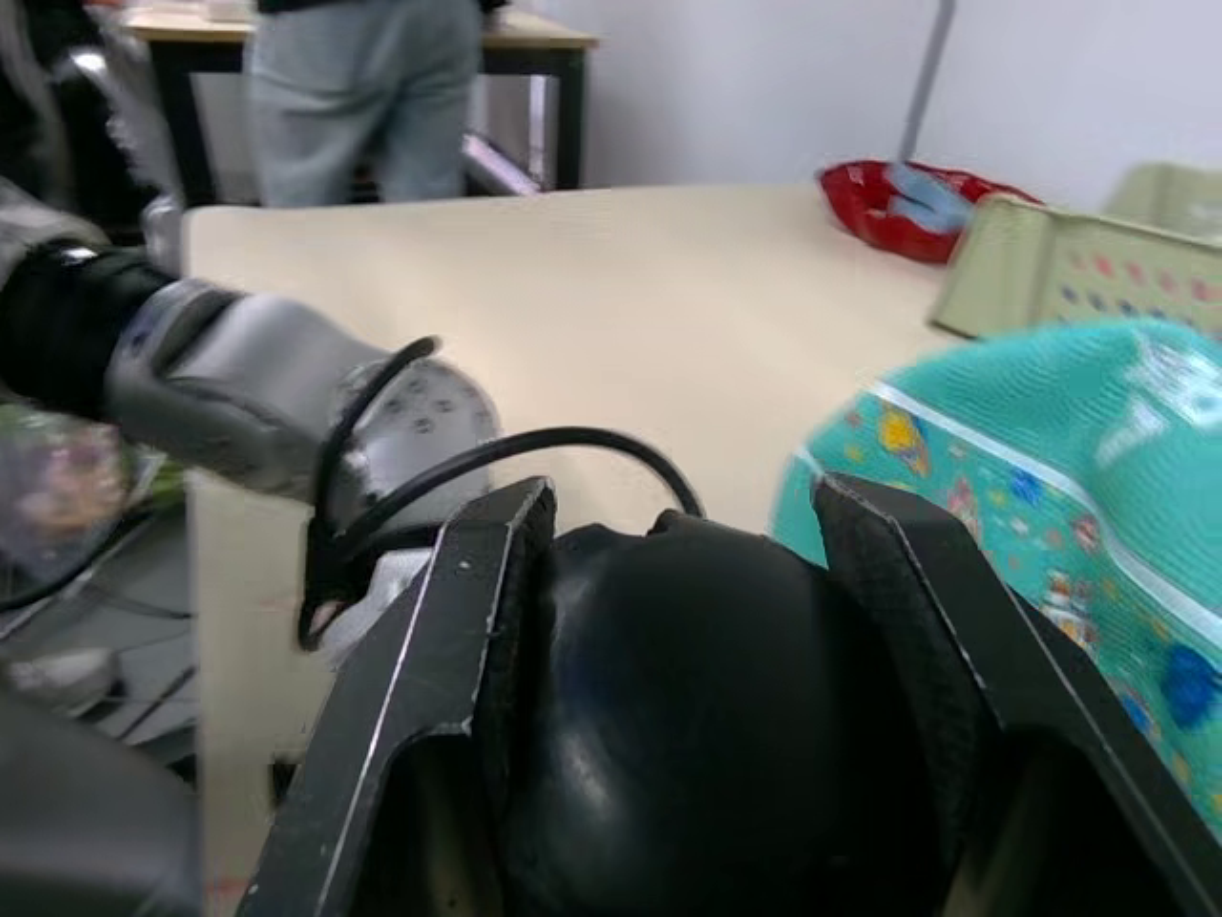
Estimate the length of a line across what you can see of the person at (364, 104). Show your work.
True size: about 32.9 cm
Edge pixels: (247, 104), (468, 104)
Apparent size = 468 - 247 = 221 px
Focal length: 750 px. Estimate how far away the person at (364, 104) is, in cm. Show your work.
Depth = focal length * true size / apparent size = 750 * 32.9 / 221 = 111.7 cm
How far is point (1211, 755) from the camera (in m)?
0.155
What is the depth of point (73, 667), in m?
0.994
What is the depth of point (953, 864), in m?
0.062
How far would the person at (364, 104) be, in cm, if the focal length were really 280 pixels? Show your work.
Depth = focal length * true size / apparent size = 280 * 32.9 / 221 = 41.7 cm
